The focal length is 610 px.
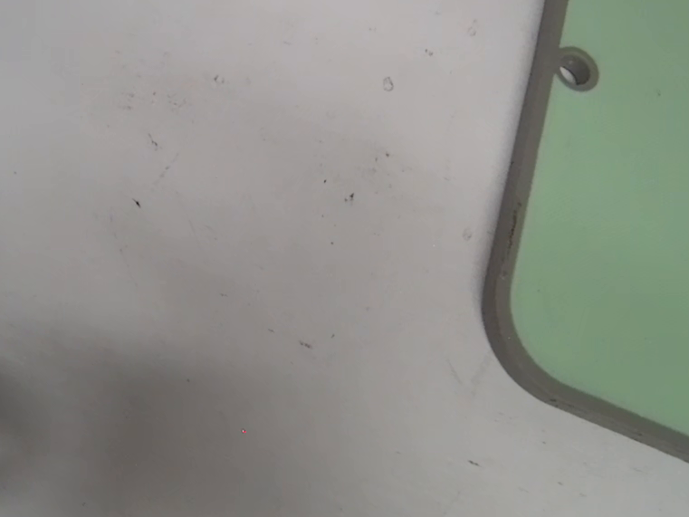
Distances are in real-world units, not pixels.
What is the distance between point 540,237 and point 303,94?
95mm

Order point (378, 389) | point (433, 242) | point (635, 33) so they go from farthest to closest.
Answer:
1. point (635, 33)
2. point (433, 242)
3. point (378, 389)

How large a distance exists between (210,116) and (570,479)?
164 mm

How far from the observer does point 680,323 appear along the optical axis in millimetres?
230

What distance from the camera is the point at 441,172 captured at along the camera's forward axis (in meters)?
0.230

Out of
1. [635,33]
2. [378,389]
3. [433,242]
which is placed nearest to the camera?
[378,389]

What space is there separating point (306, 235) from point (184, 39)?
81mm

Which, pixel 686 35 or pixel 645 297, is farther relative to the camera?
pixel 686 35

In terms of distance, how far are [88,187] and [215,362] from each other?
0.223ft

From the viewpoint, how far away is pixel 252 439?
0.590 feet

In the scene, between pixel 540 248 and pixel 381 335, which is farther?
pixel 540 248

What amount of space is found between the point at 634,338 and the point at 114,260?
175mm

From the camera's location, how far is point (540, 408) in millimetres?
211

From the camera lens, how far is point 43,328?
0.171 meters

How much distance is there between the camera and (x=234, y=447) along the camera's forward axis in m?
0.178

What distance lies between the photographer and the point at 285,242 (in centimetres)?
20.3

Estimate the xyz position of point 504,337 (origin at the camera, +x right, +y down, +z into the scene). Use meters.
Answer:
(0.050, 0.025, 0.209)

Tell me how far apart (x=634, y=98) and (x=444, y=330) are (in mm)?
120

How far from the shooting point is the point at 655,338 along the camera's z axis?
0.225 m

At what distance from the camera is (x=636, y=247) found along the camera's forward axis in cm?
23.5

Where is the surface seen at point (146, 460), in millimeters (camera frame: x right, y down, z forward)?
(-59, 56, 169)

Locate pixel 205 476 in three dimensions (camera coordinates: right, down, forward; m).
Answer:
(-0.042, 0.061, 0.172)
